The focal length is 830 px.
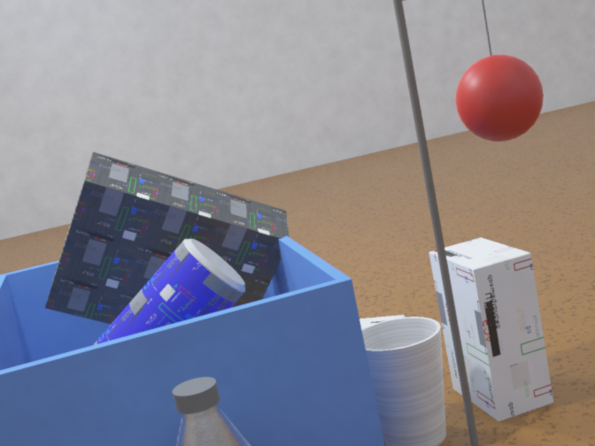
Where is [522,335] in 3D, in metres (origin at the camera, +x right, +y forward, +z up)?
(0.226, 0.821, -0.113)

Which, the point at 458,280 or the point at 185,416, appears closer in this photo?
the point at 185,416

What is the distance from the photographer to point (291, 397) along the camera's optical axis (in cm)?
63.6

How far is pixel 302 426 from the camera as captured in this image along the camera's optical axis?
641 millimetres

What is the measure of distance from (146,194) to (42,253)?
1712 millimetres

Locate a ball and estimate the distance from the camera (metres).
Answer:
(499, 97), 0.604 metres

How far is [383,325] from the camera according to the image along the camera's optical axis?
85.1 centimetres

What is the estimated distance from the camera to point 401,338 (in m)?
0.852

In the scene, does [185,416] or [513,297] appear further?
[513,297]

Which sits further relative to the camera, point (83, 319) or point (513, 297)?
point (83, 319)

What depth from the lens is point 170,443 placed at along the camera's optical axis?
2.026 feet

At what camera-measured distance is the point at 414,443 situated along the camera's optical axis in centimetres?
79.9

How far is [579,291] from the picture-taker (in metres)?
1.154

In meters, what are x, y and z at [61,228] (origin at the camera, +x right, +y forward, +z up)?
(-0.795, 2.836, -0.019)

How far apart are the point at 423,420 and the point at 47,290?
0.456 m

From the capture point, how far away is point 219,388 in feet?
2.036

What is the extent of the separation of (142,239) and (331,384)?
0.279 m

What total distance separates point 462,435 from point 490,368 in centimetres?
7.2

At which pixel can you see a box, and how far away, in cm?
(148, 229), 82.0 cm

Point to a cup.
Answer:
(407, 380)
